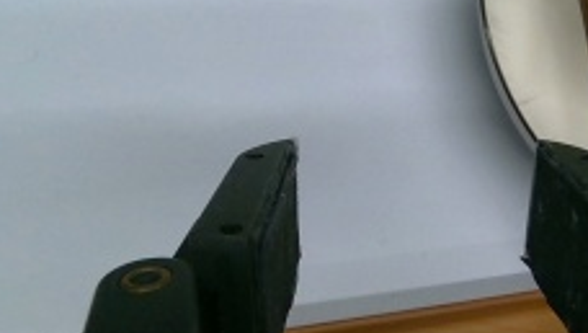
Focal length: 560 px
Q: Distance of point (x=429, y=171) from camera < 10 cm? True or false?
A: False.
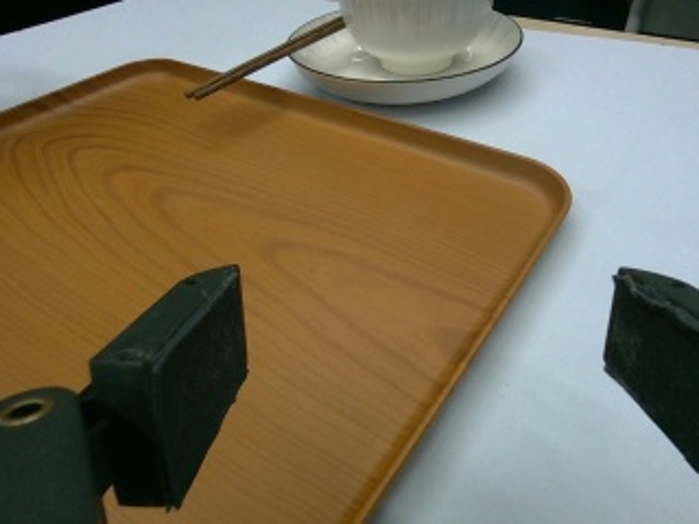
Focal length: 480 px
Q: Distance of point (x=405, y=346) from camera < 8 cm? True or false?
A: False.
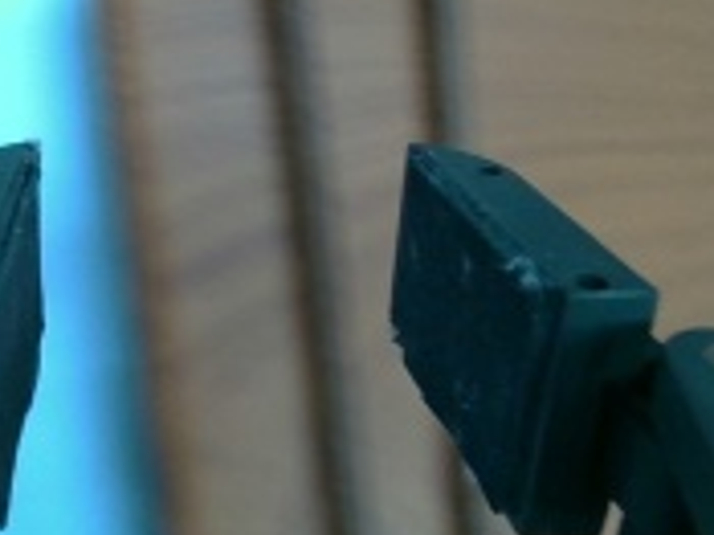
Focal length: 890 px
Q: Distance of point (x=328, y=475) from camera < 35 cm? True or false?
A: True.
